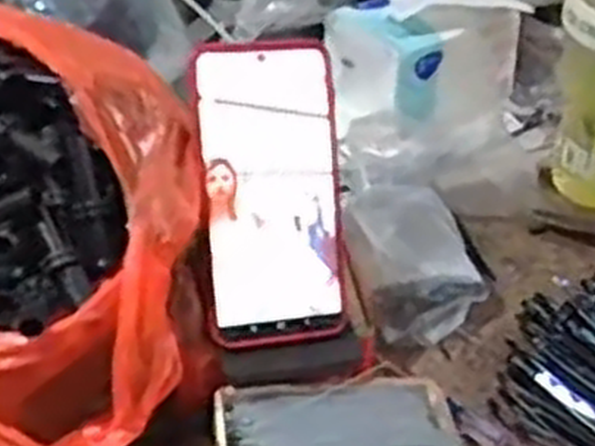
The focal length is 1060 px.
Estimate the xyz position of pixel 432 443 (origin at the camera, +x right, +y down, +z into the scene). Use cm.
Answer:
(7.4, 12.2, 57.5)

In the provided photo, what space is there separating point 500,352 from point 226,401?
0.628 feet

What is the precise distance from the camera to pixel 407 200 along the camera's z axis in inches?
28.71

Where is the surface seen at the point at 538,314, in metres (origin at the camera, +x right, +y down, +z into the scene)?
(0.156, 0.059, 0.673)

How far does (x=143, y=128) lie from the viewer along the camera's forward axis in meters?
0.59

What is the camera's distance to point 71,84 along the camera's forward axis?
1.885ft

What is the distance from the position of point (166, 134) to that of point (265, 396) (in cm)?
15.5

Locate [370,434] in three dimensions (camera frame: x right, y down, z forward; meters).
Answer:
(0.040, 0.116, 0.575)

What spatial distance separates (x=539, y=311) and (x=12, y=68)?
35.2cm

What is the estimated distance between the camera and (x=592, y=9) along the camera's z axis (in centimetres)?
73.3

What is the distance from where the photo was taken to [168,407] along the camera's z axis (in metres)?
0.62

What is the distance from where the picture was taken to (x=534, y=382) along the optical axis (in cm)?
63.7

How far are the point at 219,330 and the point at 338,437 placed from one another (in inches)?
3.48

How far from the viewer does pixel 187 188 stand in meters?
0.57

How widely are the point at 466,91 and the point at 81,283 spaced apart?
0.41m

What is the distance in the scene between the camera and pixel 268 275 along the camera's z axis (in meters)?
0.59

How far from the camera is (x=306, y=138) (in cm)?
58.6
